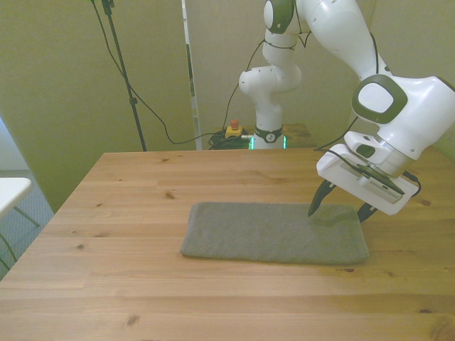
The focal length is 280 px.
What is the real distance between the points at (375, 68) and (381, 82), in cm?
16.1
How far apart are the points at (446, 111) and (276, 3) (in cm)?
48.9
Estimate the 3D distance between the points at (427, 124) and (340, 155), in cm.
14.6
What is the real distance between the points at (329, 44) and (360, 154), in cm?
29.2
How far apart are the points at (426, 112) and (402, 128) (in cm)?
4.3
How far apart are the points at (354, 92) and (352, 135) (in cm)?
9.3
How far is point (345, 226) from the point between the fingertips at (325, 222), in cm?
4.5
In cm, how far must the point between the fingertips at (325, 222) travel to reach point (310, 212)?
4.9
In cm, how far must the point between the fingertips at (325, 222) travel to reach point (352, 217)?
6.0
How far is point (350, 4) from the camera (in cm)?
61.1
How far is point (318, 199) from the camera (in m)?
0.61
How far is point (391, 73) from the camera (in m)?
0.64
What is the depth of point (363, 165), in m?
0.55
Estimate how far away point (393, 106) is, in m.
0.51
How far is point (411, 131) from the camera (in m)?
0.49
